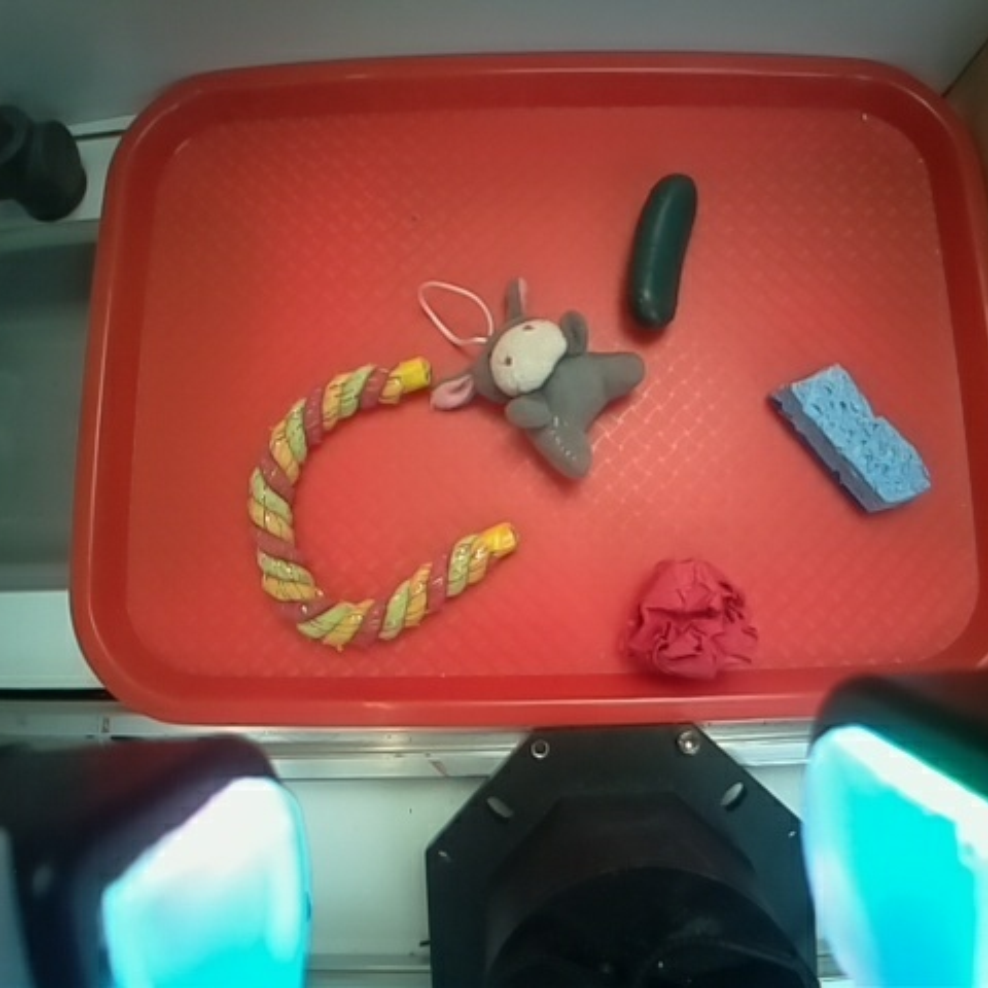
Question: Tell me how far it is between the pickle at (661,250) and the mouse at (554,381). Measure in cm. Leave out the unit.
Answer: 7.9

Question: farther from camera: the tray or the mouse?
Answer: tray

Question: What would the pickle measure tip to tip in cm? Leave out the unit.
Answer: 7.2

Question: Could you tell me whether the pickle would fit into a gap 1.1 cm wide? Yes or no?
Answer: no

